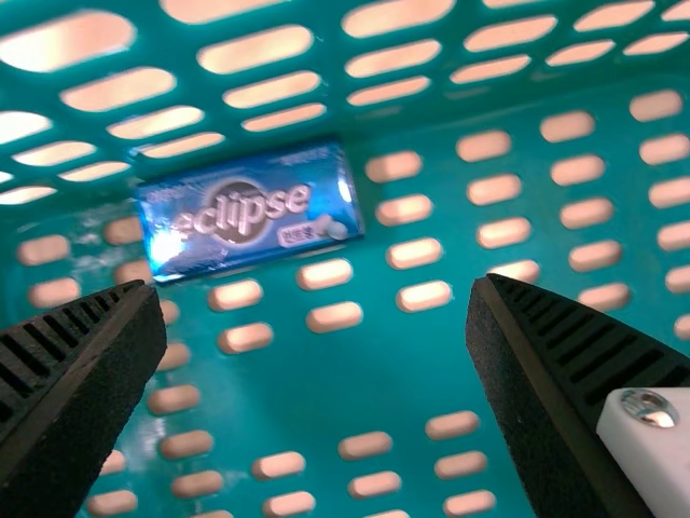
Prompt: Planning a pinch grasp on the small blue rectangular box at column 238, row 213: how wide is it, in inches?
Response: 1.4 inches

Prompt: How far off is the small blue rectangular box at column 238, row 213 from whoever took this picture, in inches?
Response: 5.8 inches

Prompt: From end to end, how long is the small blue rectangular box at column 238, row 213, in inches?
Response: 3.0 inches

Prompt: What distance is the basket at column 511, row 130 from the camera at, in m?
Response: 0.168 meters

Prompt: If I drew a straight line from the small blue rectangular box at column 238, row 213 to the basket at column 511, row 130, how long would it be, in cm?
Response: 11.2 centimeters

